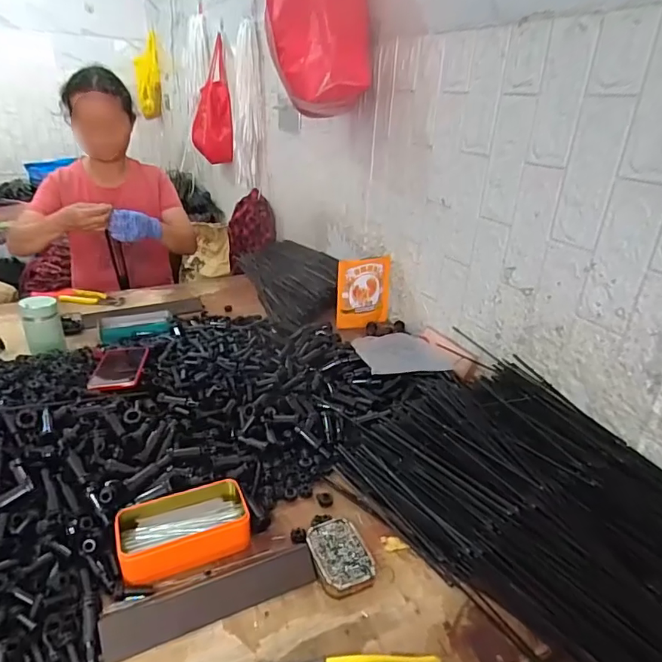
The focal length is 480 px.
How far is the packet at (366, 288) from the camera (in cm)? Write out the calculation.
Endpoints: (363, 258), (363, 328)
Physical span ~ 16.0 cm
Span in the image = 328 - 258 = 70 px
Depth = focal length * physical span / span in the image = 480 * 16.0 / 70 = 109.7 cm
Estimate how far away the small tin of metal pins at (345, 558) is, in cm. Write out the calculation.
Endpoints: (326, 520), (355, 592)
Physical span ~ 9.0 cm
Span in the image = sqrt((355 - 326)**2 + (592 - 520)**2) = 78 px
Depth = focal length * physical span / span in the image = 480 * 9.0 / 78 = 55.4 cm
